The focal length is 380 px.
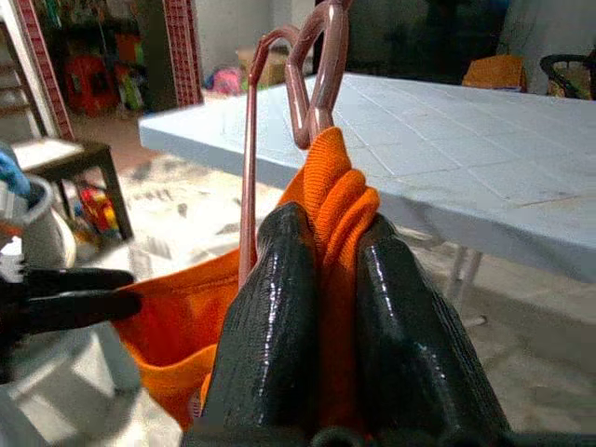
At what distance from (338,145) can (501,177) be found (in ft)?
1.63

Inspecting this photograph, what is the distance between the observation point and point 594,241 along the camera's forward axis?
0.38 metres

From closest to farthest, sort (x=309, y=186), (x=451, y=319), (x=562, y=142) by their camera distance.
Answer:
(x=451, y=319) < (x=309, y=186) < (x=562, y=142)

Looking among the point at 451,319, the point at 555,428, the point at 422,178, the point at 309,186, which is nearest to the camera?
the point at 451,319

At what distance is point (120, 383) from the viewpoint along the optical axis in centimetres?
99.0

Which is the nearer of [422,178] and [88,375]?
[422,178]

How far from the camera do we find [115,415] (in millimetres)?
949

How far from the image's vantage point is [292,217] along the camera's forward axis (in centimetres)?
8.0

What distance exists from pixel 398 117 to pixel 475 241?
0.40 meters

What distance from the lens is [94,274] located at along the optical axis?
29.0 centimetres

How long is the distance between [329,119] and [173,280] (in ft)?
0.69

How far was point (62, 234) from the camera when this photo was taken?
2.773ft

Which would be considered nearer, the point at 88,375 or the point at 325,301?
the point at 325,301

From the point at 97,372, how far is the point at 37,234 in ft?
1.66

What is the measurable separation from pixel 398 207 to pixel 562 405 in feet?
2.96

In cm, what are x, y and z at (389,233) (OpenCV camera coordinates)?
(1.9, 0.3, 7.8)

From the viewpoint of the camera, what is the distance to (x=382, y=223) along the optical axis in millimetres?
83

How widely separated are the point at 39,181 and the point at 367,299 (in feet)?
3.14

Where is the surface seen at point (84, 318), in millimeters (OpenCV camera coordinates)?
(-143, 66, 252)

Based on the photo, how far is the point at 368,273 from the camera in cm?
6.9

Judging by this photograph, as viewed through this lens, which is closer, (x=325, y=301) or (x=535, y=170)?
(x=325, y=301)

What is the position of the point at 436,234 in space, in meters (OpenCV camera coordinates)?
(0.163, 0.017, 0.442)

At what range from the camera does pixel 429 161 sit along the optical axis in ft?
1.78
